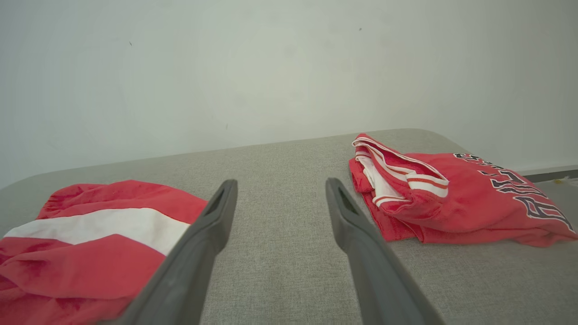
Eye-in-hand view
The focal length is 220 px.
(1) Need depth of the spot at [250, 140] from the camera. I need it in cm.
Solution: 66.9 centimetres.
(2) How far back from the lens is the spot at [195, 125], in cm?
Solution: 64.6 centimetres.
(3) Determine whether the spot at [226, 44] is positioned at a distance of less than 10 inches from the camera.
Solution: No.
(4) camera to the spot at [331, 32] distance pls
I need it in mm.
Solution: 530 millimetres.
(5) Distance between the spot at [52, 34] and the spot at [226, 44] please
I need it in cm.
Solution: 44.8 centimetres.
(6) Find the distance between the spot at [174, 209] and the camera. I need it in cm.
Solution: 23.9 centimetres.
